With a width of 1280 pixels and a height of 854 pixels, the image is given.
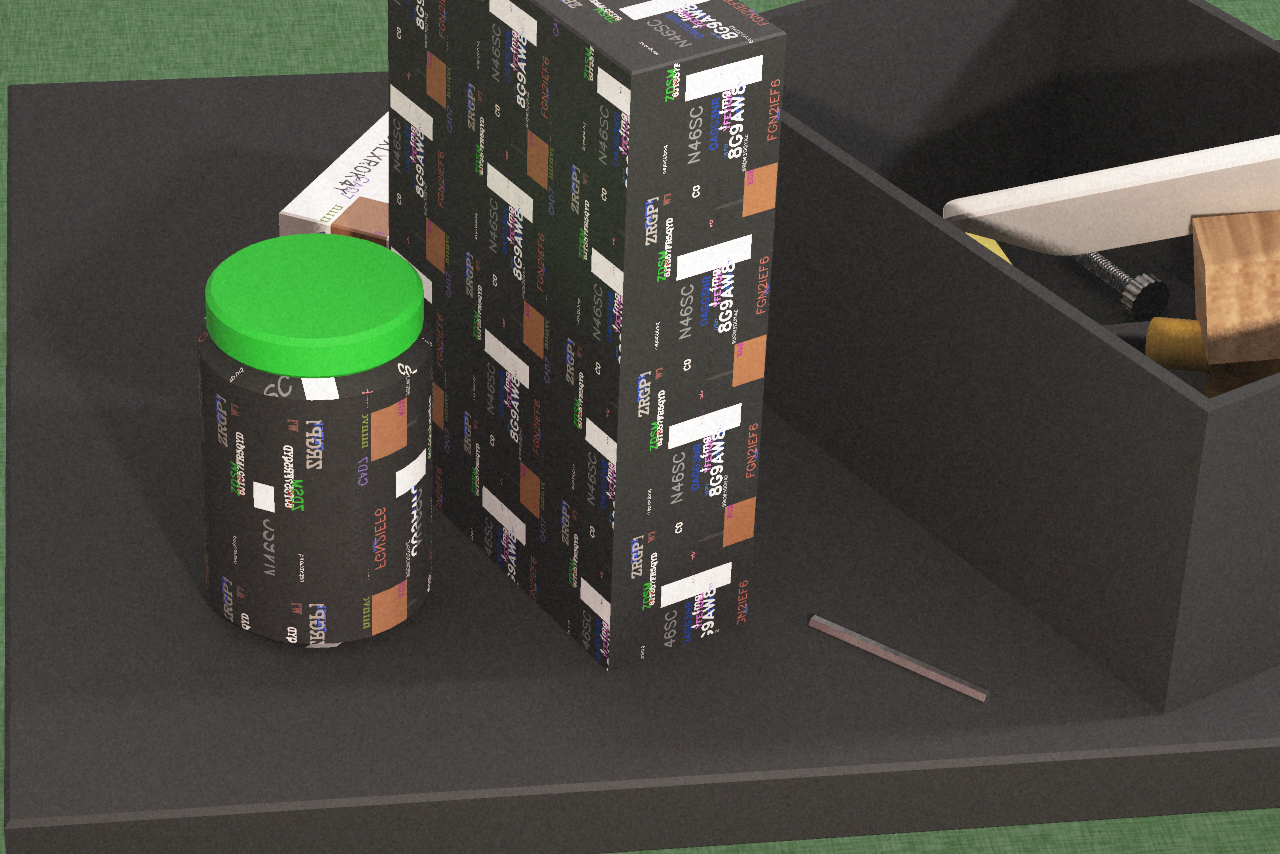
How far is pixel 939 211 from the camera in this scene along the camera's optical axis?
4.713ft

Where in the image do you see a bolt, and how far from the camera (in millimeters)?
(1134, 292), 1369 millimeters

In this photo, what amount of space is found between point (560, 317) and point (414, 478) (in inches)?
3.01

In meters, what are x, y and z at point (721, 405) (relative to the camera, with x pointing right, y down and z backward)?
(0.027, -0.007, -1.150)

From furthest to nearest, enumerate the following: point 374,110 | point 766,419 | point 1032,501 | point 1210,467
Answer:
point 374,110, point 766,419, point 1032,501, point 1210,467

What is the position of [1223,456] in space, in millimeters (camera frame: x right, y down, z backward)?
(186, 9, -1124)

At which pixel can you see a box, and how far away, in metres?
[594,294], 1.117 metres

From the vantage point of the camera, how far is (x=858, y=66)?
4.494 feet

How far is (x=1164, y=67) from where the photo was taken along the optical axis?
1379 millimetres

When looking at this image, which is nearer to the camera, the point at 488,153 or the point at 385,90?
the point at 488,153

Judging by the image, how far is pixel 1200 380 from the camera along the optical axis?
1.346 metres

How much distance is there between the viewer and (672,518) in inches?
45.78

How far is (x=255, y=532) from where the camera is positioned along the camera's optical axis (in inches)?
45.66

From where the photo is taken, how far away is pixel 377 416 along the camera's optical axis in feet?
3.735

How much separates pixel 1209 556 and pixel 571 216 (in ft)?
0.773

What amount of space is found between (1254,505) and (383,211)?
0.353 m

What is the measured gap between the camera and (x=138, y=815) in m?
1.112

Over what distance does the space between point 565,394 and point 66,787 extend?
0.670 feet

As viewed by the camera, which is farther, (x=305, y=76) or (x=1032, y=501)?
(x=305, y=76)
